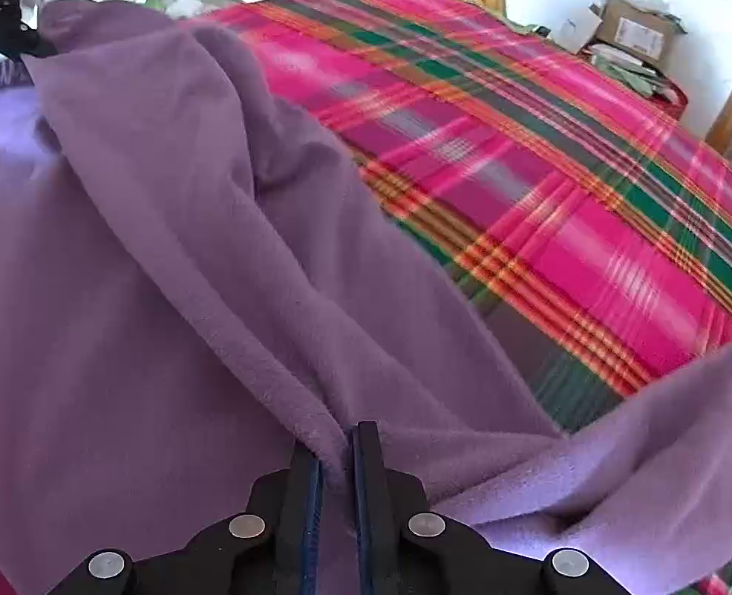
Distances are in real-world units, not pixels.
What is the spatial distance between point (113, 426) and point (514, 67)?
0.457 m

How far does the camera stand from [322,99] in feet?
0.986

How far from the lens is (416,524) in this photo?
0.074 metres

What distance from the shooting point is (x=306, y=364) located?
13.9cm

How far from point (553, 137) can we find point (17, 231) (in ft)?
1.195

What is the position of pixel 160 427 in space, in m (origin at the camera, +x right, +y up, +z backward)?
(-0.069, -0.044, -0.140)

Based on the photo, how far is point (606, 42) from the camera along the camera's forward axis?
96.7cm

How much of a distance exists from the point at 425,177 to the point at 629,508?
0.202 metres

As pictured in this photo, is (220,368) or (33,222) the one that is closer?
(220,368)

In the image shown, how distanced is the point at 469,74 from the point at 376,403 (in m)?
0.334

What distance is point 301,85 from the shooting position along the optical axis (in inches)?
12.18

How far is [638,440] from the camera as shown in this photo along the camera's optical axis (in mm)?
138

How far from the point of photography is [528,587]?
6.2cm

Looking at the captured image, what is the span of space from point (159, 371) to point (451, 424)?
10.4cm

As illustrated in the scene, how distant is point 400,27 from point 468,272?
1.127ft

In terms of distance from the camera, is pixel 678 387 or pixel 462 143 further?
pixel 462 143

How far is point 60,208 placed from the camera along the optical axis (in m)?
0.193

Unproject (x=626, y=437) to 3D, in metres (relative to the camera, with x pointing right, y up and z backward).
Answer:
(0.092, -0.048, -0.138)

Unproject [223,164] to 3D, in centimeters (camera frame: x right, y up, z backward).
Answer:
(-5.8, 5.5, -17.8)

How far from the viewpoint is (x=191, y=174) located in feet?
0.565

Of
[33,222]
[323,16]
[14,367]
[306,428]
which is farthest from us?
[323,16]

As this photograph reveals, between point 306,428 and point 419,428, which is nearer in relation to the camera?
point 306,428

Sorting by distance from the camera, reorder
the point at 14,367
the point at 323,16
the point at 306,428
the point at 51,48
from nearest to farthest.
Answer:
the point at 306,428
the point at 14,367
the point at 51,48
the point at 323,16
